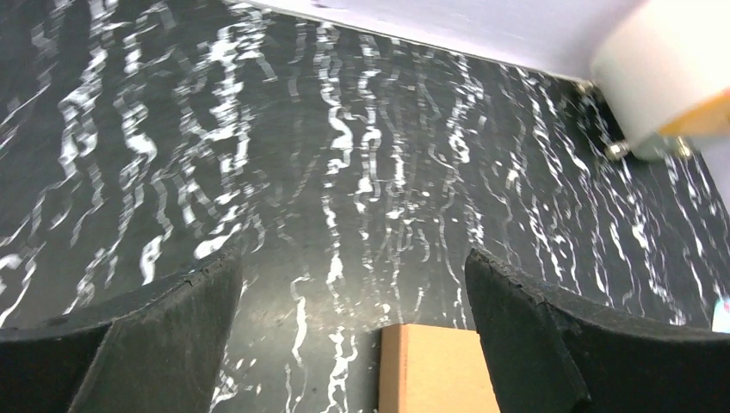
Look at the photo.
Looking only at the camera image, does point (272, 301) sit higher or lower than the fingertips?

lower

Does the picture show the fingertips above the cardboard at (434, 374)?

yes

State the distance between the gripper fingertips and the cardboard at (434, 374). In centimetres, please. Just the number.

23.6

